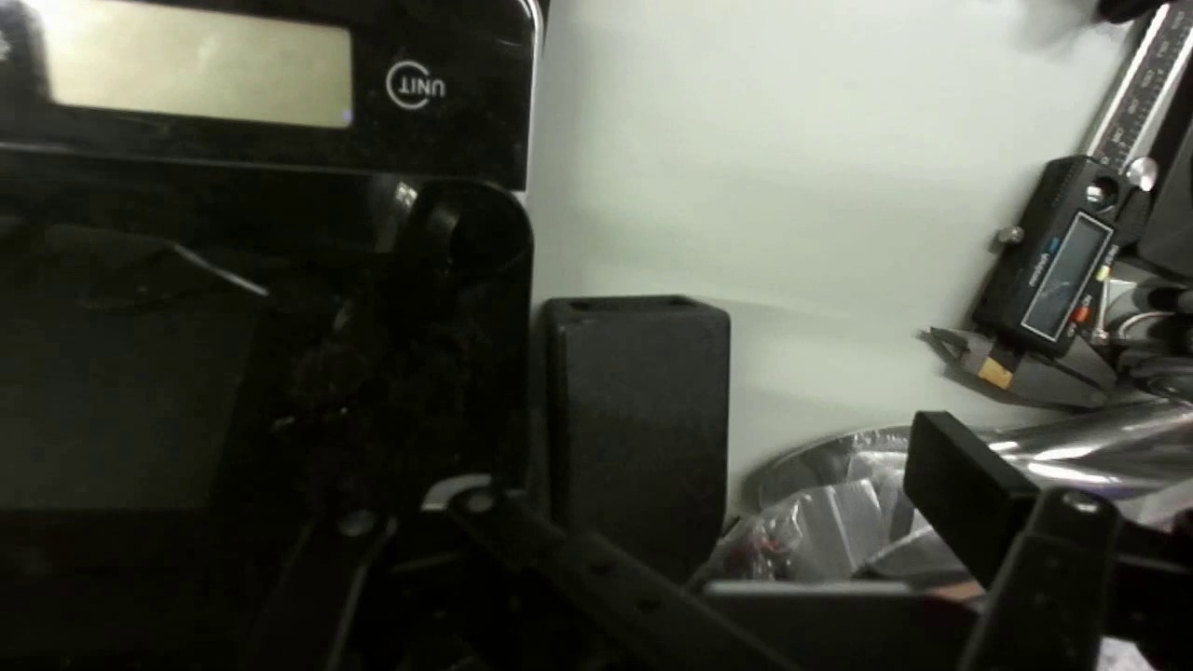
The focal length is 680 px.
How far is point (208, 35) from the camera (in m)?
0.148
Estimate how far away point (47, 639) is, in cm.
16.9
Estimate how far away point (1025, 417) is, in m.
0.242
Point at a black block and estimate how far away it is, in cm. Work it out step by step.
Position in the image: (636, 348)
Edges: (550, 438), (726, 438)
Size in pixels = 726 − 550 = 176 px
Real size ≈ 4.6 cm
Depth = focal length × real size / size in pixels = 680 × 4.6 / 176 = 17.8 cm
